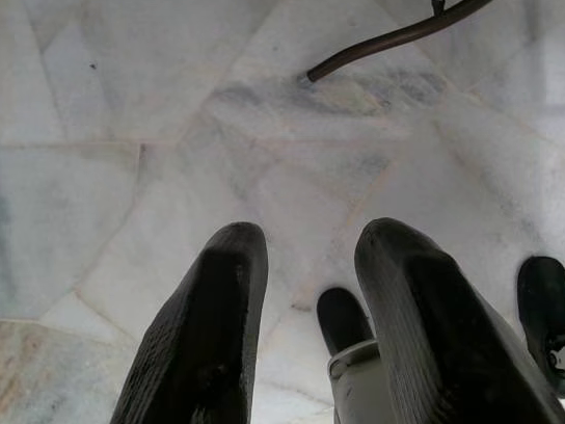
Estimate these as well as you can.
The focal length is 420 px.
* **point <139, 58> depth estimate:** 79 centimeters
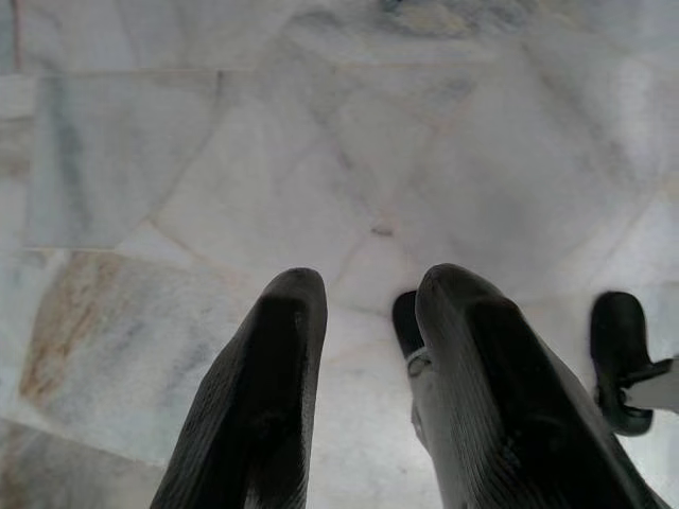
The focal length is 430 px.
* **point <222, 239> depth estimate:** 72 centimeters
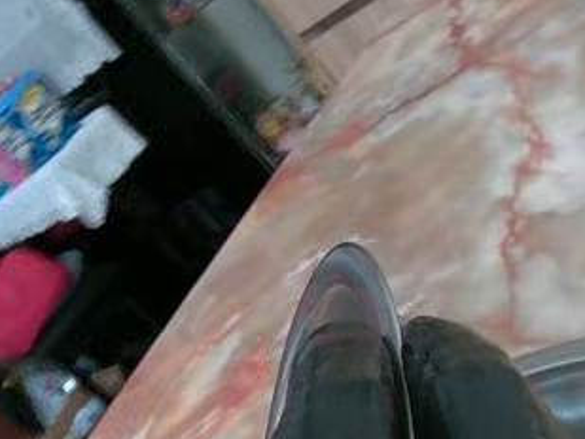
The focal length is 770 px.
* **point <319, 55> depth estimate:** 127 centimeters
